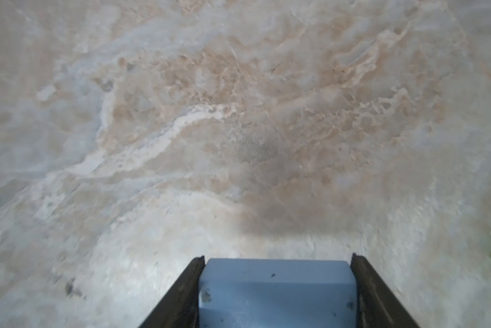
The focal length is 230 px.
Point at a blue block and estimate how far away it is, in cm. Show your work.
Pixel: (261, 293)
Edges: (199, 293), (356, 293)
Size in pixels = 356 − 199 = 157 px
Physical size ≈ 5.0 cm
Depth = focal length × physical size / size in pixels = 230 × 5.0 / 157 = 7.3 cm
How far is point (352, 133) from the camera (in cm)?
12.3
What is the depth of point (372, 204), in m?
0.127
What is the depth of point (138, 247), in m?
0.127
